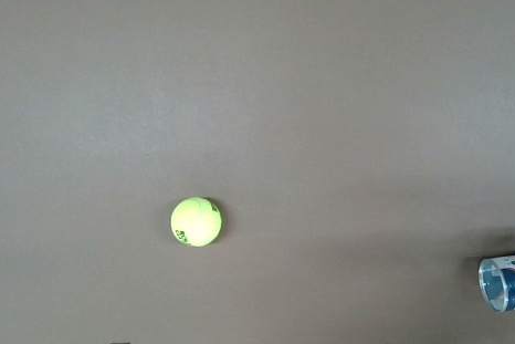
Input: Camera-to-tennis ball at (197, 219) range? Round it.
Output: 58 centimeters.
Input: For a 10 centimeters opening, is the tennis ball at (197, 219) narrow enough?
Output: Yes.
